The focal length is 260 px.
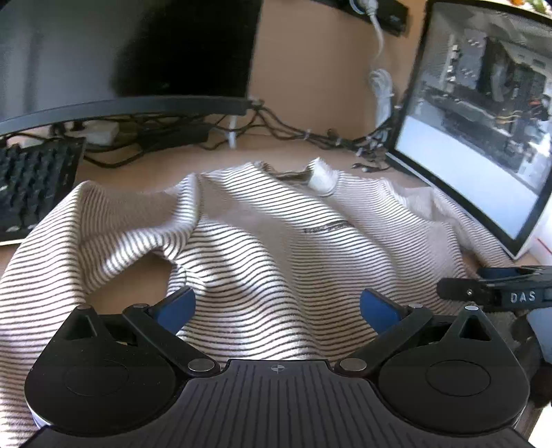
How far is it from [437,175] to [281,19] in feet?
1.298

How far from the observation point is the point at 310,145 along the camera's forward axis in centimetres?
47.2

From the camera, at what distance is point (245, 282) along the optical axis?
0.543ft

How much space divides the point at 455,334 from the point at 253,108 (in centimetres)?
41.1

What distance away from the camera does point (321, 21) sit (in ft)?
1.155

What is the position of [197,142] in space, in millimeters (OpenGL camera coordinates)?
(-125, 132, -376)

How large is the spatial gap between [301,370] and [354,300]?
13.4 centimetres

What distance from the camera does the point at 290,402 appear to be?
47 mm

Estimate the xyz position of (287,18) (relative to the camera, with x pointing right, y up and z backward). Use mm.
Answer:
(18, 354, -333)

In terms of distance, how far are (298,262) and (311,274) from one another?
0.044ft

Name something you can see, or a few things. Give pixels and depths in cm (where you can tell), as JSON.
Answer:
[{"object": "monitor", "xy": [483, 131], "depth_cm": 31.0}, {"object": "black keyboard", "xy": [30, 186]}]

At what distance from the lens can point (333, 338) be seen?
0.155 metres

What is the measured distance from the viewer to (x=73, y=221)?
131 millimetres

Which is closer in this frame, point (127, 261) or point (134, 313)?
point (134, 313)

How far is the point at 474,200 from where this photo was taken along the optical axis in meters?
0.342

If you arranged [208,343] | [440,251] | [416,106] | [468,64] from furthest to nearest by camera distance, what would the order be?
[416,106] → [468,64] → [440,251] → [208,343]

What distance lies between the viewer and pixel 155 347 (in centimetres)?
6.6

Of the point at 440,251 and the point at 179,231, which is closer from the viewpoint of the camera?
the point at 179,231
